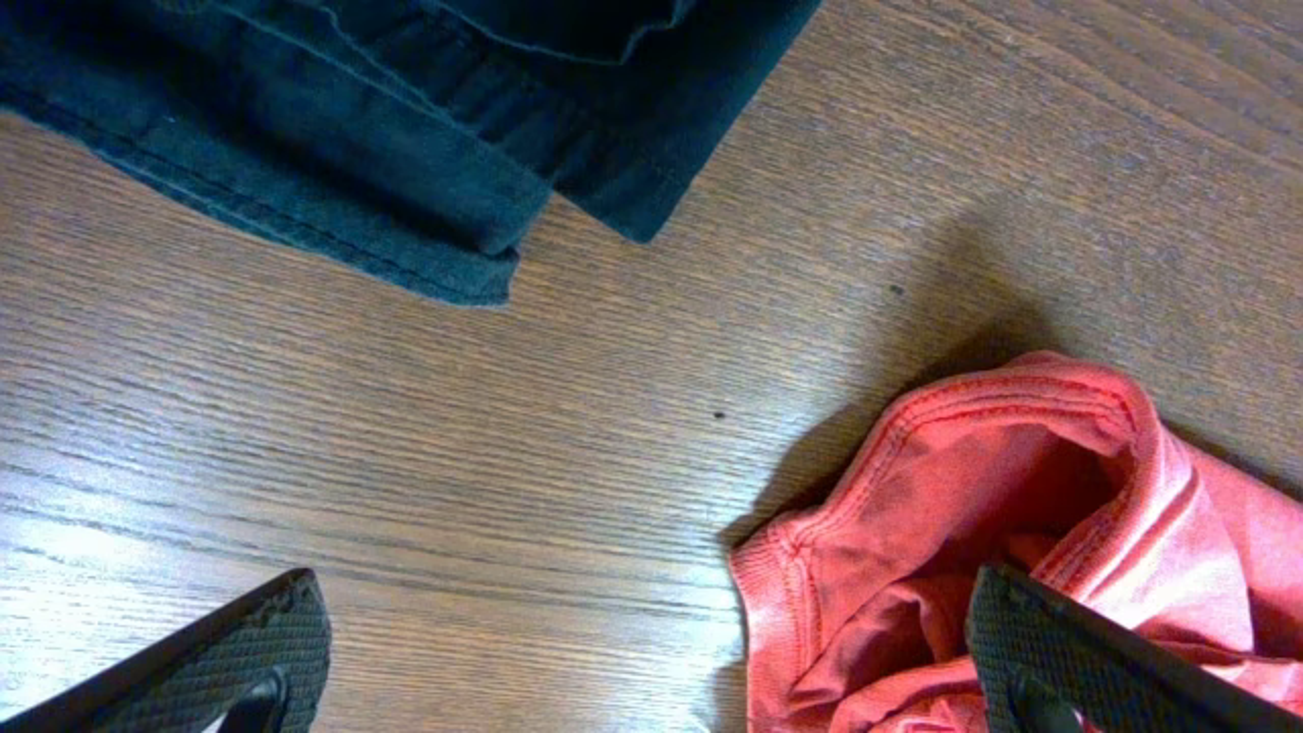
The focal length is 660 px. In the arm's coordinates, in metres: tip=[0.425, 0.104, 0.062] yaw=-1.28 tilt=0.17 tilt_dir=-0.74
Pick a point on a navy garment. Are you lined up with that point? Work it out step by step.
Navy garment: at (363, 125)
Where the gripper would land: (609, 401)
Offset right in the image ≈ -0.039 m
Offset up in the image ≈ 0.064 m
Image right, in the arm's axes = (cos(yaw), sin(yaw)) = (cos(-1.28), sin(-1.28)) = (0.287, -0.958)
Image up, in the arm's axes = (-sin(yaw), cos(yaw)) = (0.958, 0.287)
Move = offset right * image right + offset up * image up = -0.039 * (0.287, -0.958) + 0.064 * (0.958, 0.287) = (0.050, 0.056) m
Target = tip + move = (0.425, 0.104) + (0.050, 0.056) = (0.475, 0.160) m
Distance to move = sqrt(0.050^2 + 0.056^2) = 0.075 m
Lined up (within 0.02 m)? 0.075 >= 0.02, so no
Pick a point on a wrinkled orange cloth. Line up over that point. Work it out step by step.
Wrinkled orange cloth: at (1025, 469)
Where the gripper would land: (609, 401)
Offset right in the image ≈ 0.110 m
Offset up in the image ≈ -0.022 m
Image right, in the arm's axes = (cos(yaw), sin(yaw)) = (cos(-1.28), sin(-1.28)) = (0.287, -0.958)
Image up, in the arm's axes = (-sin(yaw), cos(yaw)) = (0.958, 0.287)
Move = offset right * image right + offset up * image up = 0.110 * (0.287, -0.958) + (-0.022) * (0.958, 0.287) = (0.010, -0.112) m
Target = tip + move = (0.425, 0.104) + (0.010, -0.112) = (0.435, -0.008) m
Distance to move = sqrt(0.010^2 + (-0.112)^2) = 0.112 m
Lined up before moving (within 0.02 m)? 0.112 >= 0.02, so no
